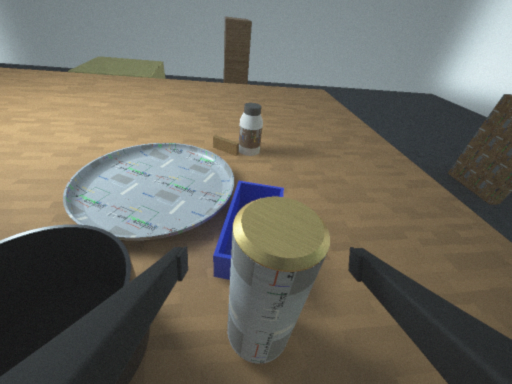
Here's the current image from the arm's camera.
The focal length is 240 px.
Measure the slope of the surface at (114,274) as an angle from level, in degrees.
approx. 89°

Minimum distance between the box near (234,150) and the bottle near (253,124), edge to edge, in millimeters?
approx. 7 mm

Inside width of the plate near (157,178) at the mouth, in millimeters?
approx. 213 mm

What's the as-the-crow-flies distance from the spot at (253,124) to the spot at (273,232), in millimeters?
approx. 324 mm

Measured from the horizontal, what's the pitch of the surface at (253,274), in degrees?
approx. 90°

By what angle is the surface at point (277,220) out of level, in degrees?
approx. 0°

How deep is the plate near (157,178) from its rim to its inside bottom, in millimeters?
approx. 15 mm

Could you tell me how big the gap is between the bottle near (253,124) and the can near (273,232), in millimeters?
approx. 281 mm

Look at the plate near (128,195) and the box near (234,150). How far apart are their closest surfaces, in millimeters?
approx. 42 mm

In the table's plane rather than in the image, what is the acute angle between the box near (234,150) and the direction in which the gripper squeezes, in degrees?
approx. 29°

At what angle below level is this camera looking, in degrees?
approx. 38°

